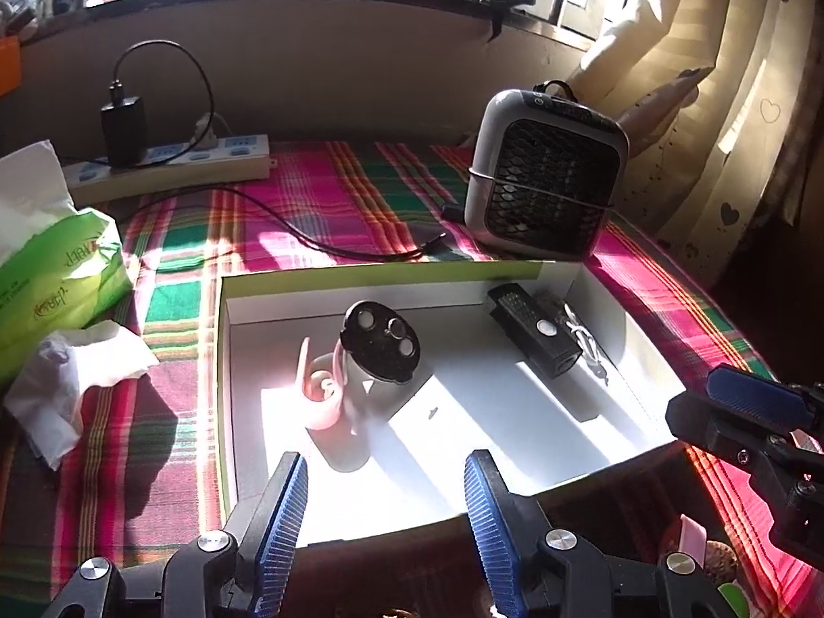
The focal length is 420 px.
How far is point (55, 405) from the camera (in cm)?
16.4
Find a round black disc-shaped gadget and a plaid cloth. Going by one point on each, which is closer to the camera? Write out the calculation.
Round black disc-shaped gadget: pixel (379, 341), depth ~ 21.2 cm
Plaid cloth: pixel (139, 487), depth ~ 15.7 cm
Compare the depths: 15.7 < 21.2
Closer to the camera: plaid cloth
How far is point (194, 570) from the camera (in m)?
0.066
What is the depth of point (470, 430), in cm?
20.3
